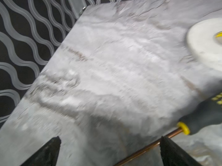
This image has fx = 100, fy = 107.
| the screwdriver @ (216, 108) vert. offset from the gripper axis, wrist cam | Up 1.9 cm |
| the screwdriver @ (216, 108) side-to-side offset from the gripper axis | Right 11.0 cm |
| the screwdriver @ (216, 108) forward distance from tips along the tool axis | 2.4 cm |
